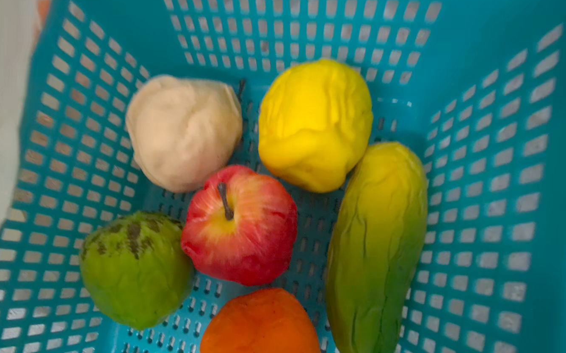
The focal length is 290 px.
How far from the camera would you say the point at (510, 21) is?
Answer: Around 15.7 cm
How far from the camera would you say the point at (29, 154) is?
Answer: Around 14.0 cm
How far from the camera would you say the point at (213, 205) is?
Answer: Around 15.2 cm
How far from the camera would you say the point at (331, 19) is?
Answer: Around 18.5 cm
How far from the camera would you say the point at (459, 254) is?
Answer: Around 14.5 cm
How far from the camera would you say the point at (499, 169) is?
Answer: Around 13.7 cm
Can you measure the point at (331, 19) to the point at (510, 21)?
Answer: Around 8.5 cm
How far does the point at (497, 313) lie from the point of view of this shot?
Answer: Around 11.5 cm
